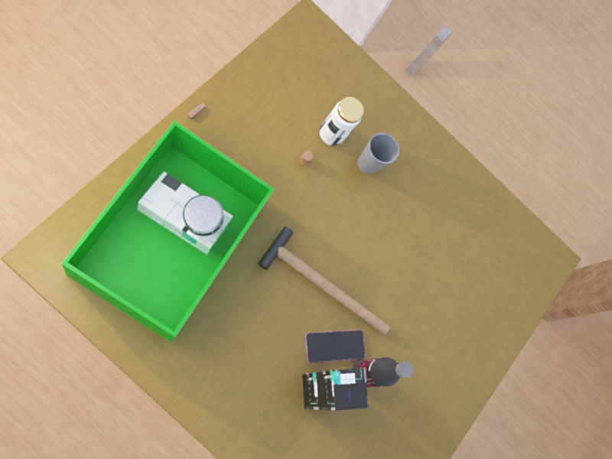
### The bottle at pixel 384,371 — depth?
about 1.27 m

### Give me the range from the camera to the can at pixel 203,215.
about 1.30 m

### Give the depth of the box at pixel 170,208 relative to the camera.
about 1.34 m

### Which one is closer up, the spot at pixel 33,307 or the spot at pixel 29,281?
the spot at pixel 29,281

